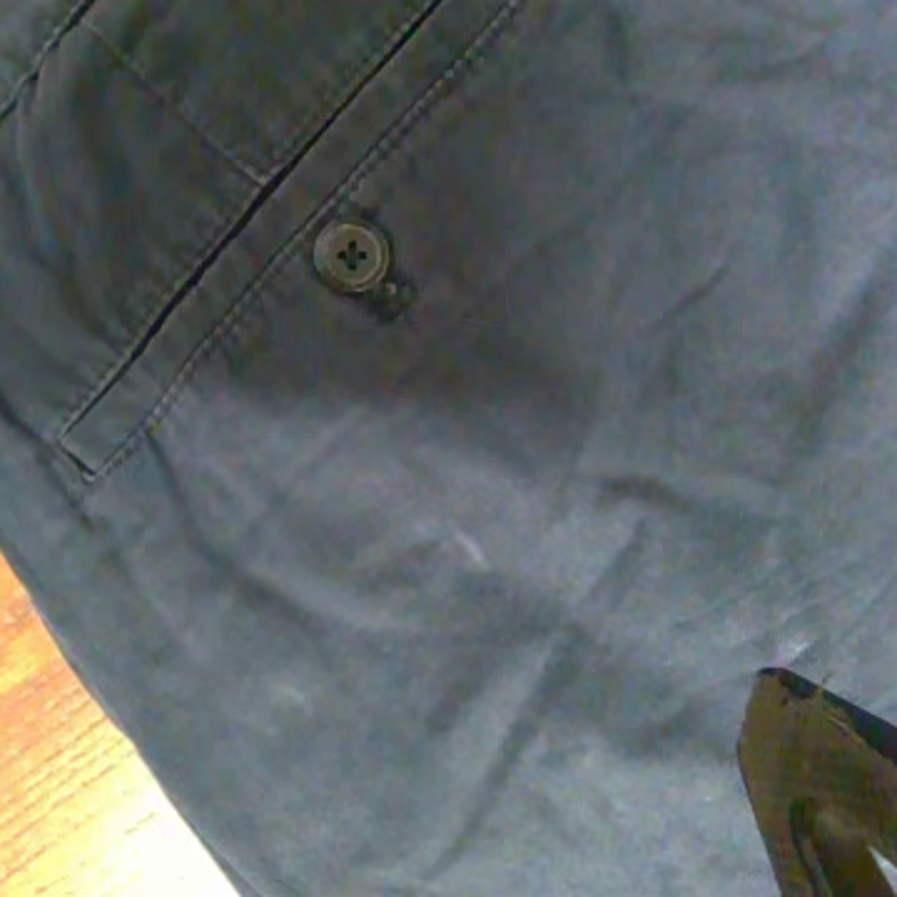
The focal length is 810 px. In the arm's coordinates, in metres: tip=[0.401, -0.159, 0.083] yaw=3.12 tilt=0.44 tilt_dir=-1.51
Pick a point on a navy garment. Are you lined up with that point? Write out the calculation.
Navy garment: pixel (429, 524)
Spot straight below the gripper: (352, 618)
Gap right in the picture ≈ 0.016 m
Gap up in the picture ≈ 0.019 m
Picture right, in the arm's axes = (cos(yaw), sin(yaw)) = (cos(3.12), sin(3.12)) = (-1.000, 0.022)
Picture up, in the arm's axes = (-sin(yaw), cos(yaw)) = (-0.022, -1.000)
Move = gap right * picture right + gap up * picture up = 0.016 * (-1.000, 0.022) + 0.019 * (-0.022, -1.000) = (-0.016, -0.019) m
Goal = tip + move = (0.401, -0.159) + (-0.016, -0.019) = (0.385, -0.178) m
Length of the move = sqrt((-0.016)^2 + (-0.019)^2) = 0.025 m
Lined up (within 0.02 m)? 0.025 >= 0.02, so no
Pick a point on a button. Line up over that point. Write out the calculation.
Button: pixel (352, 252)
Spot straight below the gripper: (352, 618)
Gap right in the picture ≈ 0.000 m
Gap up in the picture ≈ 0.075 m
Picture right, in the arm's axes = (cos(yaw), sin(yaw)) = (cos(3.12), sin(3.12)) = (-1.000, 0.022)
Picture up, in the arm's axes = (-sin(yaw), cos(yaw)) = (-0.022, -1.000)
Move = gap right * picture right + gap up * picture up = 0.000 * (-1.000, 0.022) + 0.075 * (-0.022, -1.000) = (-0.002, -0.075) m
Goal = tip + move = (0.401, -0.159) + (-0.002, -0.075) = (0.399, -0.234) m
Length of the move = sqrt((-0.002)^2 + (-0.075)^2) = 0.075 m
Lined up before moving (within 0.02 m)? 0.075 >= 0.02, so no
